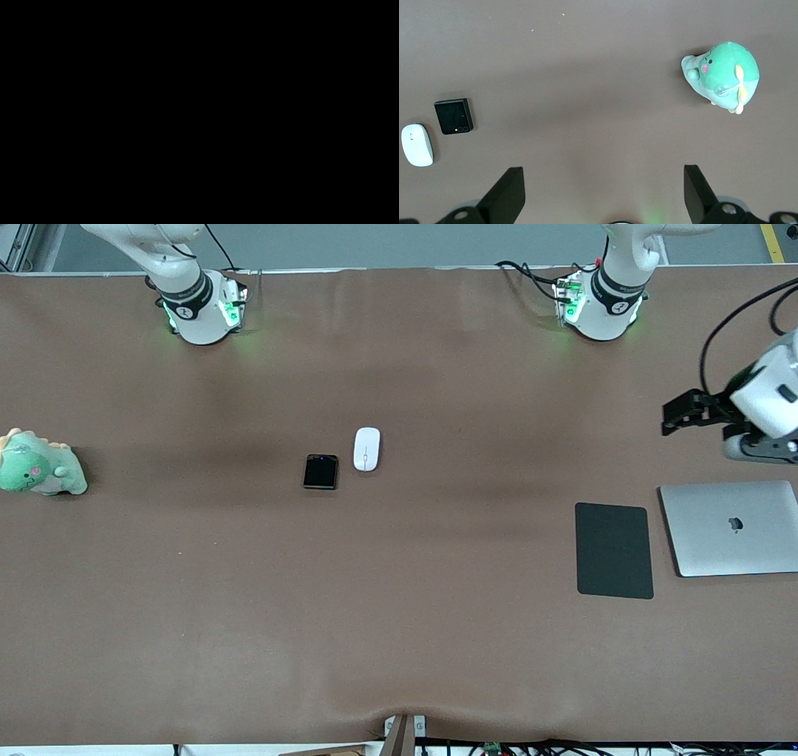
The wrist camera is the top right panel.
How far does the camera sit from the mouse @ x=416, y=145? About 65.9 cm from the camera.
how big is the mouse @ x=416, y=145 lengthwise Somewhere around 11.3 cm.
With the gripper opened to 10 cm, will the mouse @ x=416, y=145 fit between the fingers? Yes.
